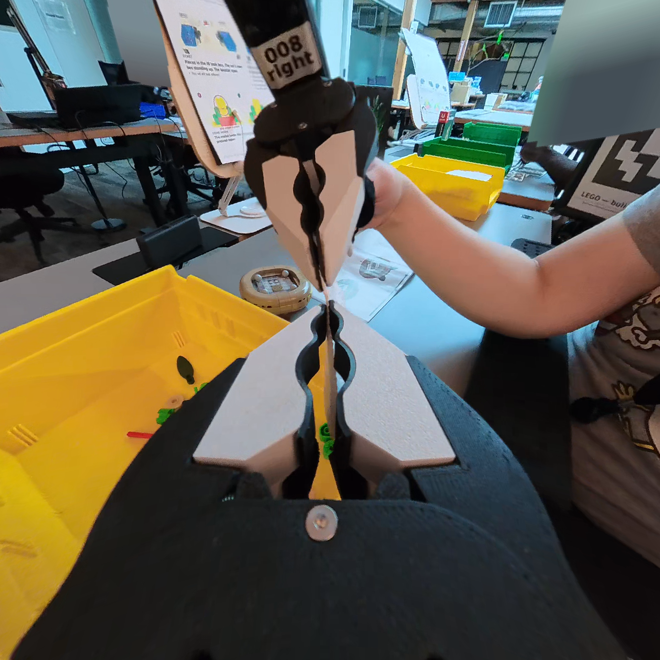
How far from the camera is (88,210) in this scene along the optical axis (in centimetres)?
243.3

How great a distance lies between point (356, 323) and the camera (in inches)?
4.50

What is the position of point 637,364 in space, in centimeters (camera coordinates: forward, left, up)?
(29.5, -32.7, -3.6)

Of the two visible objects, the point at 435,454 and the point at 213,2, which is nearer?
the point at 435,454

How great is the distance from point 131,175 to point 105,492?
428.7cm

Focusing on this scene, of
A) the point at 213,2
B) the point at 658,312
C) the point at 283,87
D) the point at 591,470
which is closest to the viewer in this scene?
the point at 283,87

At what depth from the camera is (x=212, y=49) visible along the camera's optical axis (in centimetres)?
46.7

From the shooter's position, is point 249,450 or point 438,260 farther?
point 438,260

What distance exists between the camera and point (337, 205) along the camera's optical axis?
14.9cm

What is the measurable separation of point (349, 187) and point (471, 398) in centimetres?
26.0

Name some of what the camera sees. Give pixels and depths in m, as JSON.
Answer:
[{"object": "tan round lego build", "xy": [275, 289], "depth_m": 0.387}, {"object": "yellow bin", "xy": [107, 356], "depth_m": 0.285}, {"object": "stand", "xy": [214, 89], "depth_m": 0.479}, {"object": "open instruction booklet", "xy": [375, 275], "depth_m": 0.514}]

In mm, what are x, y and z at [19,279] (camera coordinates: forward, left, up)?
(445, 498, 81)

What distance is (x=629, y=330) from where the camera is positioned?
0.300 metres

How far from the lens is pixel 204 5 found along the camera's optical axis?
0.448 m

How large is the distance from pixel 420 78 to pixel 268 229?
1.387 meters

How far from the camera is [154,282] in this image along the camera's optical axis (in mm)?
301

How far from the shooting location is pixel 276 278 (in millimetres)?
411

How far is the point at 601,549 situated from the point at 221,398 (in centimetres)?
43.9
